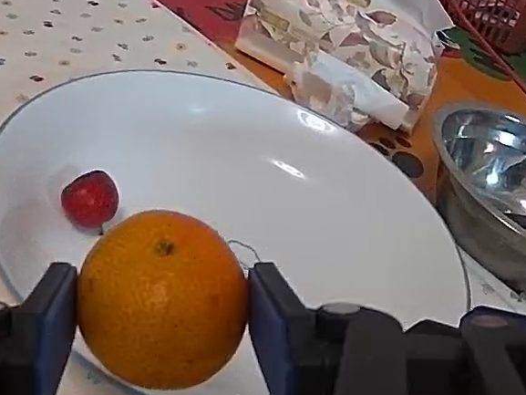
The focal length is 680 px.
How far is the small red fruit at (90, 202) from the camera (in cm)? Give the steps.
True size ≈ 2.6 cm
Edge pixels: (70, 223), (113, 180)
Size in pixels = √((113 - 70)² + (223 - 180)²) = 61 px
Depth = focal length · true size / size in pixels = 680 · 2.6 / 61 = 29.0 cm
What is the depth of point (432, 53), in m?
0.430
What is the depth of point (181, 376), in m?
0.136
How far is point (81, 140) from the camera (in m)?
0.308
